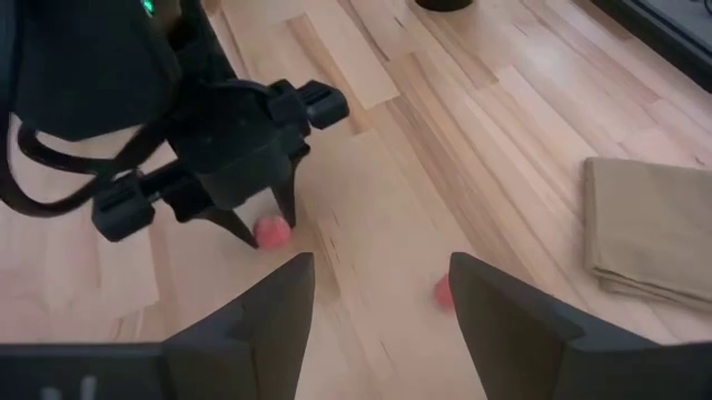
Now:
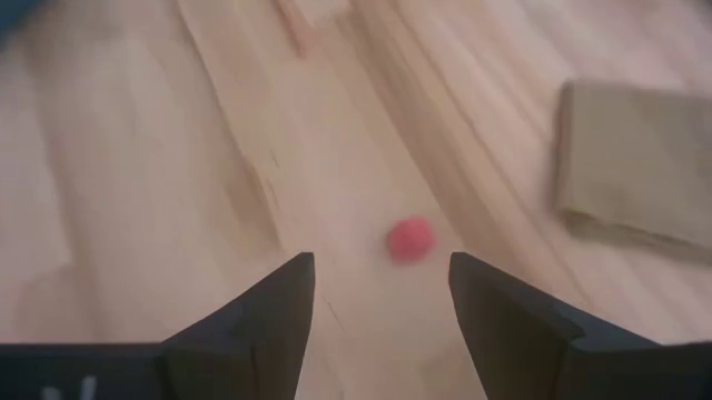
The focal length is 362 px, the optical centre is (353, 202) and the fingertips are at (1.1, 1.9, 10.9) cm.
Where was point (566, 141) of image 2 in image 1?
[591, 208]
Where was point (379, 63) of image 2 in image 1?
[424, 141]
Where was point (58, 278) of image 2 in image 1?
[148, 314]
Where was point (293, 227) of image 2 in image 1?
[353, 279]
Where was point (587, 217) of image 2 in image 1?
[616, 275]
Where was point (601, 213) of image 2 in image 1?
[626, 271]
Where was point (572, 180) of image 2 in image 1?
[598, 239]
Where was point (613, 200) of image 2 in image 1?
[636, 258]
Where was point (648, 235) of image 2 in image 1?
[672, 292]
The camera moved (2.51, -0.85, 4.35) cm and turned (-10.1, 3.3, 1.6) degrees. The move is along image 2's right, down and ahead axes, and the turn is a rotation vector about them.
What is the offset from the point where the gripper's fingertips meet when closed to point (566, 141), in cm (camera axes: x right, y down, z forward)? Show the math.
Same point in image 1: (591, 208)
Lens distortion: small
Corrected for the turn = (591, 208) rotated by (10.1, -3.3, -1.6) degrees = (564, 138)
Parallax in y = 138 - 141 = -3 px, too small to triangulate
Depth by eye ≈ 24.8 cm
Right of the camera ≈ 14.8 cm
Down from the camera ≈ -4.2 cm
From the fingertips = (right, down, depth) - fingertips = (14.8, -4.2, 24.8) - (1.1, 1.9, 10.9) = (13.7, -6.1, 13.9) cm
Would closing now pinch that exact spot? no
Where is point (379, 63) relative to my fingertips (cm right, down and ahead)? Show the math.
Same point in image 1: (424, 141)
Lens distortion: small
Corrected for the turn = (424, 141) rotated by (10.1, -3.3, -1.6) degrees = (403, 72)
Parallax in x = 403 - 379 = 24 px
Pixels from centre = 403 - 353 = 50 px
Depth = (focal length × move right - pixels from centre × move ahead) / parallax = (362 × 2.51 - 50 × 4.35) / 24 = (908.62 - 217.5) / 24 = 691.12 / 24 = 28.8 cm
Right of the camera = (x - centre x) × depth / focal length = (379 - 353) × 28.8 / 362 = 2.1 cm
Down from the camera = (y - centre y) × depth / focal length = (63 - 202) × 28.8 / 362 = -11.1 cm
From the fingertips = (right, down, depth) - fingertips = (2.1, -11.1, 28.8) - (1.1, 1.9, 10.9) = (1.0, -13.0, 17.9) cm
Would closing now pinch that exact spot? no
